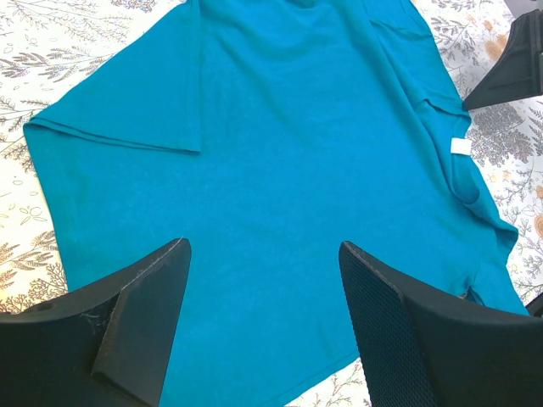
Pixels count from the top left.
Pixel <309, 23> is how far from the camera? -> Approximately 42.7 cm.
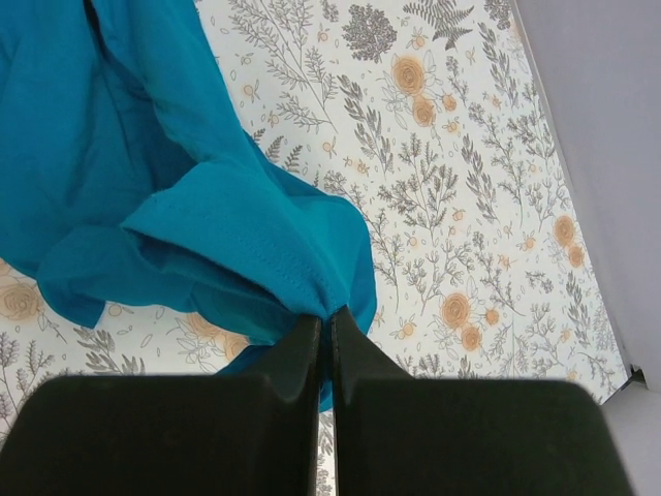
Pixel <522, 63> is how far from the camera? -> Approximately 49.6 cm.
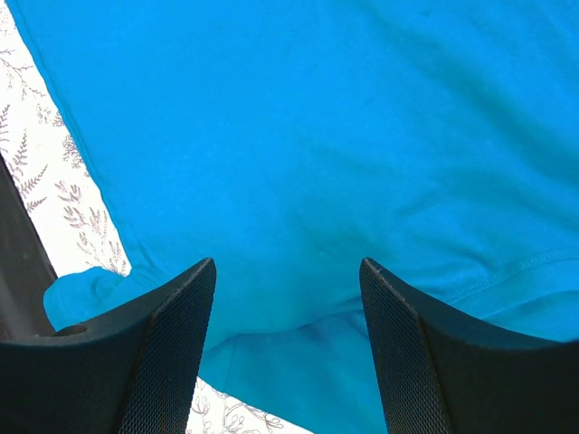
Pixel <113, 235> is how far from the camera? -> Approximately 27.5 cm.
